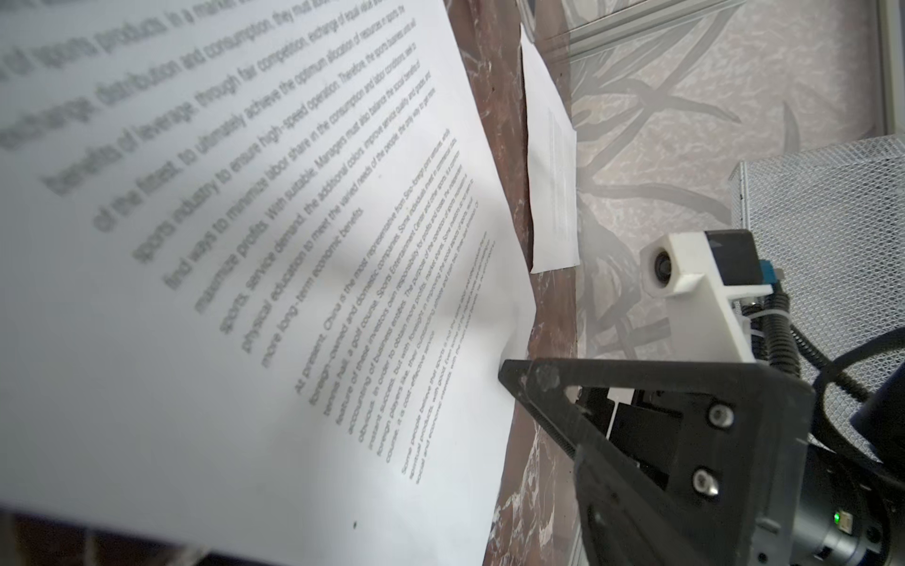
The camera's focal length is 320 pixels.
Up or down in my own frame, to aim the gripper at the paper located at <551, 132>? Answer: up
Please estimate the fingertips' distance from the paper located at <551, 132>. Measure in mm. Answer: about 381 millimeters
